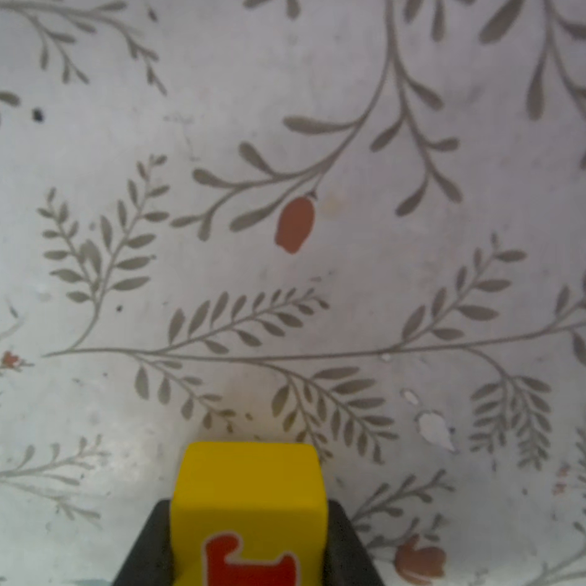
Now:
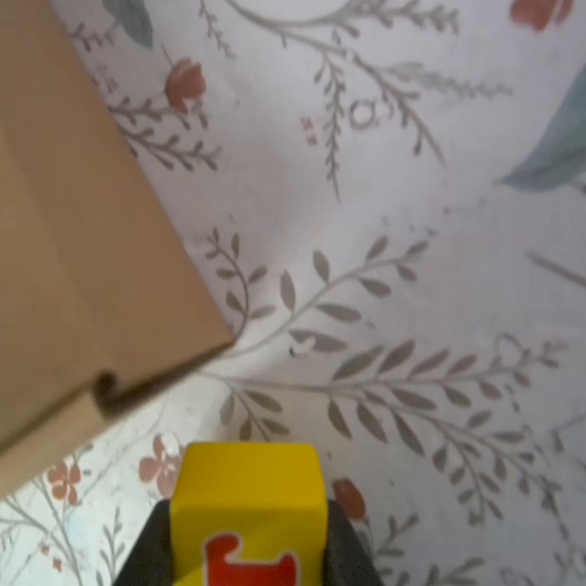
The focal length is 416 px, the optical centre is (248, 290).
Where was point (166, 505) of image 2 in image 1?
on the gripper
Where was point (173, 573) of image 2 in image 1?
on the gripper
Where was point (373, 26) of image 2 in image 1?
out of view
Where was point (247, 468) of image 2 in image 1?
moved
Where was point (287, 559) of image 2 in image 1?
moved
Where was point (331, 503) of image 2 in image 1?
on the gripper
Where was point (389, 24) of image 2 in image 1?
out of view
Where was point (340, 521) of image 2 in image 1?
on the gripper
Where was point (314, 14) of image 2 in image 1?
out of view
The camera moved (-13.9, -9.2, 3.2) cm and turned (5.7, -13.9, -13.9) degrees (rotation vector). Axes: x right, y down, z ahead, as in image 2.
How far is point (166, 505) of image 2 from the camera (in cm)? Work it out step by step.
Match in image 1: it moves with the camera, so can't triangulate
Depth: about 8.9 cm
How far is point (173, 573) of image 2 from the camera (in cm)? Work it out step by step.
Match in image 1: it moves with the camera, so can't triangulate
Depth: about 7.9 cm
